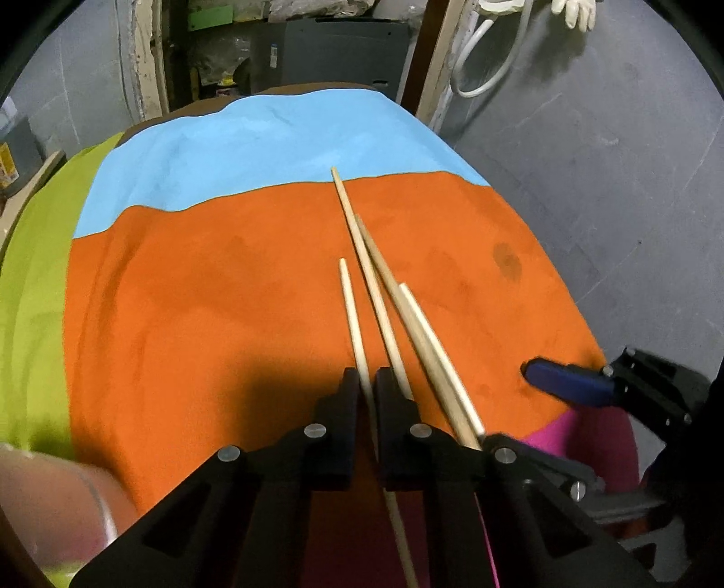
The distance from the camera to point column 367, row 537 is 0.084 m.
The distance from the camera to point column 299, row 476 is 0.060 m.
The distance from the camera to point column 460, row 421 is 0.110 m.
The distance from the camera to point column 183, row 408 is 0.096 m.
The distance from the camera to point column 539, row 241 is 0.623 m.
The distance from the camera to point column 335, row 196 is 0.171 m.
